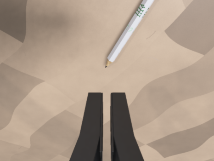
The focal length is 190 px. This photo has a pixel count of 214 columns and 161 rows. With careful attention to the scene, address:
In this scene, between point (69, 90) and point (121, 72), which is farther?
point (69, 90)

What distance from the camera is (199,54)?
0.709 ft

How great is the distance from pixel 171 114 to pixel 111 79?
11.6 cm

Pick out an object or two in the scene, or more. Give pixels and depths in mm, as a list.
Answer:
- pencil [131,27]: 187 mm

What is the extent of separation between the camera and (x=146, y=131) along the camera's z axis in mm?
325

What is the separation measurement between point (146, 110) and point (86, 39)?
0.15 meters

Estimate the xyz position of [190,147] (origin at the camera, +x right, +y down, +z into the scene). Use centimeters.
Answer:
(15.8, 12.7, 35.7)

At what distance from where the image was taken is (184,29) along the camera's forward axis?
0.644 feet

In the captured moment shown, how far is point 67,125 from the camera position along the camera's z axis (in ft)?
1.05

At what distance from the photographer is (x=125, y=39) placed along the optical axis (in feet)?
0.65

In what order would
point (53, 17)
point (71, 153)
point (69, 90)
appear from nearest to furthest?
point (53, 17) < point (69, 90) < point (71, 153)

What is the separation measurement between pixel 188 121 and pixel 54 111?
0.21 metres

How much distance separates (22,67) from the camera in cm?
23.7

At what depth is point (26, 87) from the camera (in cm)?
26.2

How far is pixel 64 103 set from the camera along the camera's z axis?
281 mm

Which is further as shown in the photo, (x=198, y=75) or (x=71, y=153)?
(x=71, y=153)

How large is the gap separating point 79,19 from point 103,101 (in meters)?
0.13

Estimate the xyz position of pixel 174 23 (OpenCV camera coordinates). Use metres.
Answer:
(0.068, -0.058, 0.192)
